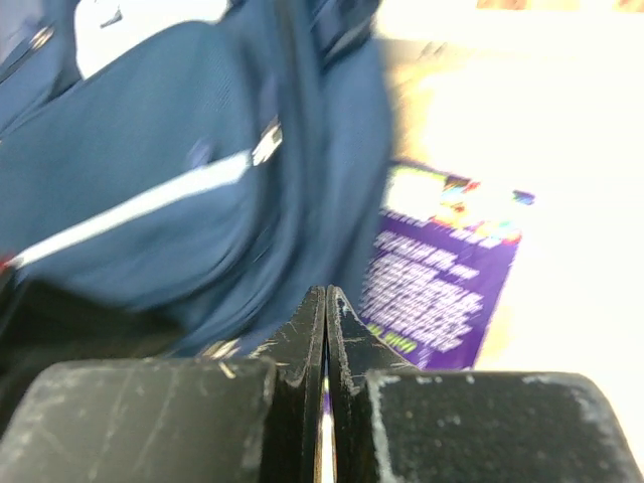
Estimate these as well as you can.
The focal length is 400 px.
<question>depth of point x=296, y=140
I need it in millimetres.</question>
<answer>approx. 219 millimetres</answer>
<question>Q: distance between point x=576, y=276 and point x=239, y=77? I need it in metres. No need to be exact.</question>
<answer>approx. 0.23 metres</answer>
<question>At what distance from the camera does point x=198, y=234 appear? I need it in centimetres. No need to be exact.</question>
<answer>approx. 21 centimetres</answer>
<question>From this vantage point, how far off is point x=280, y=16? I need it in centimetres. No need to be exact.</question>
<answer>approx. 22 centimetres</answer>
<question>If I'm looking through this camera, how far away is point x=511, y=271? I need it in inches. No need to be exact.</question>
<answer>approx. 10 inches</answer>
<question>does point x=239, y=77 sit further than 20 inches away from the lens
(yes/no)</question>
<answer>no</answer>
